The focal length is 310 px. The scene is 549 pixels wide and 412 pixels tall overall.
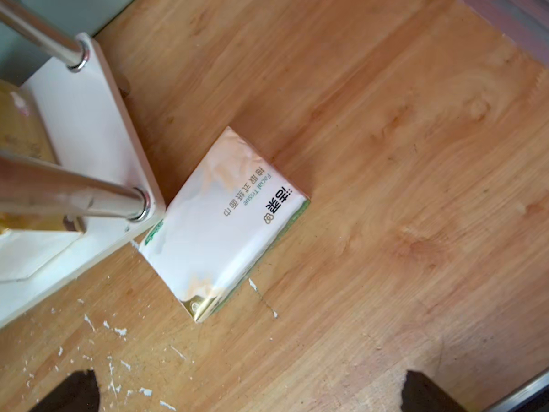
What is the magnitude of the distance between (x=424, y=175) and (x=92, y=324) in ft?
1.23

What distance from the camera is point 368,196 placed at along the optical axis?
28.2 cm

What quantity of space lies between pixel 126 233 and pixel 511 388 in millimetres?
328

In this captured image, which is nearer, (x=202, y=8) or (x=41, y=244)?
(x=41, y=244)

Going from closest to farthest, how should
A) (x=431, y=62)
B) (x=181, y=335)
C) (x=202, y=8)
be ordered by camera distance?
(x=431, y=62), (x=181, y=335), (x=202, y=8)

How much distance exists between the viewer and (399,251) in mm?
271

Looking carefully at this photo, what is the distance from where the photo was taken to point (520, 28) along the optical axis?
0.28m

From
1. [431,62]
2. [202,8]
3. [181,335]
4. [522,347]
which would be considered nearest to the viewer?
[522,347]

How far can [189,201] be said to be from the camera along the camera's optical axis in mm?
262

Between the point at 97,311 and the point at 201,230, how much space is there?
0.19 m

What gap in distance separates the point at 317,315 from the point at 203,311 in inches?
4.03

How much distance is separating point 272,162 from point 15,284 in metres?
0.28

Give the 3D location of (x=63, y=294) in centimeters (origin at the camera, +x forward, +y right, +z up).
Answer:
(35.0, -25.5, -10.0)

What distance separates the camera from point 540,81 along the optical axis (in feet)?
0.86

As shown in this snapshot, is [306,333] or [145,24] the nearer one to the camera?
[306,333]

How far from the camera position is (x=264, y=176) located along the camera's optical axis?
0.820 feet

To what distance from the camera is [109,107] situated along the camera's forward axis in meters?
0.28

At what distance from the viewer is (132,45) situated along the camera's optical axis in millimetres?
364

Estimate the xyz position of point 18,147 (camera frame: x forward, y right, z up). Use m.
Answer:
(0.252, -0.222, 0.047)

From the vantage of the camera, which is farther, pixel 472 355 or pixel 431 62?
pixel 431 62

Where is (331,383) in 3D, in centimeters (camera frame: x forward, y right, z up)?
(27.0, 4.9, -14.6)

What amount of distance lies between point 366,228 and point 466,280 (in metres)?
0.09

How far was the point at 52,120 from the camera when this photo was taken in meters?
0.29
